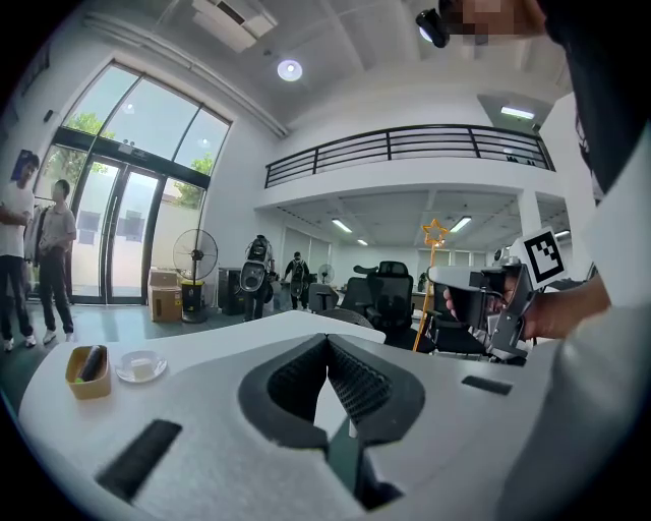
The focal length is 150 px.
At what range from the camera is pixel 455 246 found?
497.2cm

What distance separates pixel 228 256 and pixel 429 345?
394.7 centimetres

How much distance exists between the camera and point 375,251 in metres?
6.094

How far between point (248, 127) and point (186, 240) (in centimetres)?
345.4

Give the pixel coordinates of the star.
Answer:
(434,231)

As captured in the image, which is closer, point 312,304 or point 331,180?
point 312,304

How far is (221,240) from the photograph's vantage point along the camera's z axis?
121.87 inches

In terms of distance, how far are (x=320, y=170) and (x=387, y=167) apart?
148.8 cm

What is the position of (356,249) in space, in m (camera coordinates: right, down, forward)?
(1.360, -0.375, 6.492)

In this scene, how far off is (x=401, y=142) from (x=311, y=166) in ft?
6.560

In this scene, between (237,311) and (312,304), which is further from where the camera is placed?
(237,311)

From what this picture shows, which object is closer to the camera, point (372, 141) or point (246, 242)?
point (372, 141)

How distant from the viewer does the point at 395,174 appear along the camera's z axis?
7.264 feet

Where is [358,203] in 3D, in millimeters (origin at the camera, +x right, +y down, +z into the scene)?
(820, -1355, 3564)

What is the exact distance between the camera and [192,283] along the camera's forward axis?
226.8 centimetres

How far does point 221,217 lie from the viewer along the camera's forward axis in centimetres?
304.8

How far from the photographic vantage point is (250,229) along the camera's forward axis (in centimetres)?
376.9

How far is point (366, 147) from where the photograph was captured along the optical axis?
2668 millimetres
